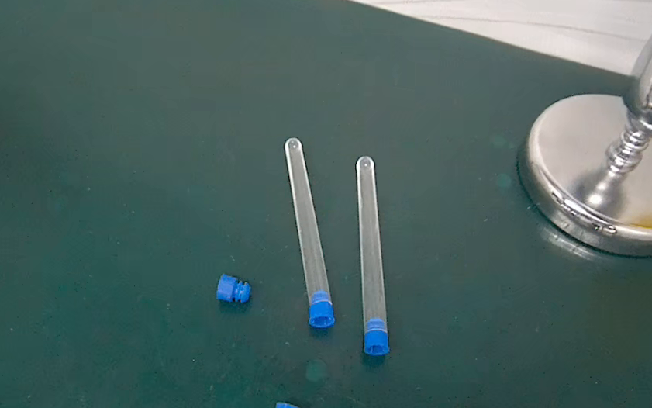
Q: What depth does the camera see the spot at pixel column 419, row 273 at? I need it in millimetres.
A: The spot at pixel column 419, row 273 sits about 385 millimetres away.
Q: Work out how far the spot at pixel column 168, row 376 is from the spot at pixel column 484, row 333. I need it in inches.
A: Roughly 8.4 inches.
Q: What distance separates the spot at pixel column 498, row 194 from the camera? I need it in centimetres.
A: Estimated at 43.9 centimetres.
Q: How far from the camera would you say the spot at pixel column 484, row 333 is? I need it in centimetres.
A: 35.8 centimetres or so.
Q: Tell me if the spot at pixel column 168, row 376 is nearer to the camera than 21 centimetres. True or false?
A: false
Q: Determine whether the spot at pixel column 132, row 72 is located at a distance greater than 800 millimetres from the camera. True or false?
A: false
